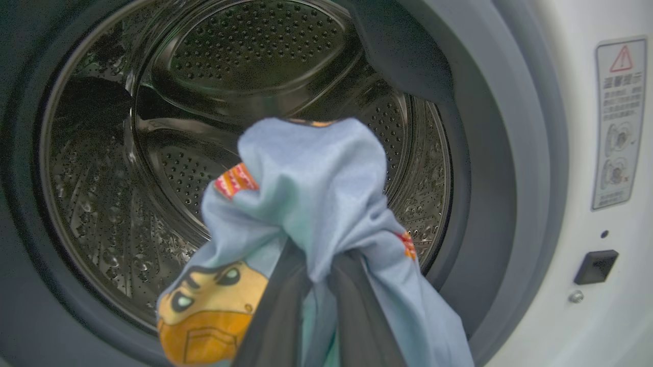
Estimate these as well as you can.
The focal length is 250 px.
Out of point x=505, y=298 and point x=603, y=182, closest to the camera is point x=603, y=182.
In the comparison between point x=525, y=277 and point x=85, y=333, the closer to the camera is point x=525, y=277.
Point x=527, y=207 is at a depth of 108 millimeters.
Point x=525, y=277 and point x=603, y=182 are 53 millimeters apart.
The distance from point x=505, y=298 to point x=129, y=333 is 277 millimeters.
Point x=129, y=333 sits 202 millimeters from the camera.
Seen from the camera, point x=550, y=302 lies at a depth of 120 millimeters.
